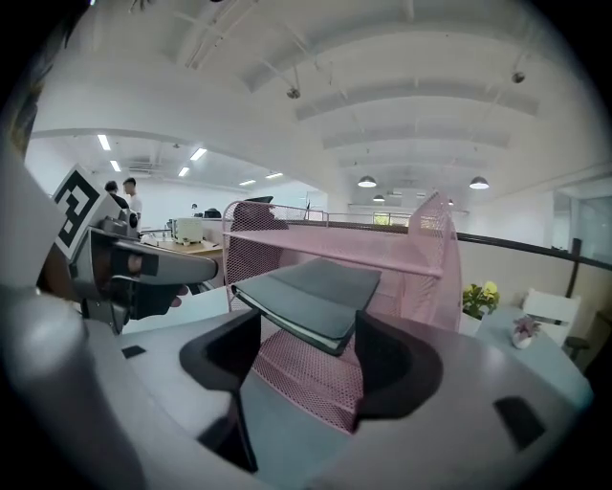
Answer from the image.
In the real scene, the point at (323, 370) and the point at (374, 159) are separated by 5.19 meters, point to point.
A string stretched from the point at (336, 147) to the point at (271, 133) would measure 1.99 meters.
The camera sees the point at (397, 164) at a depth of 3.83 meters.
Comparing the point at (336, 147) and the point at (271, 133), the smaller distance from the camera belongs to the point at (271, 133).
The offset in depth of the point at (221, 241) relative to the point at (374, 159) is -2.66 meters.
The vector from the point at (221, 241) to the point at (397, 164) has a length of 5.13 meters.
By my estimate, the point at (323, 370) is 0.20 meters from the camera.
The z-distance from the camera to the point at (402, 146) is 3.17 meters.
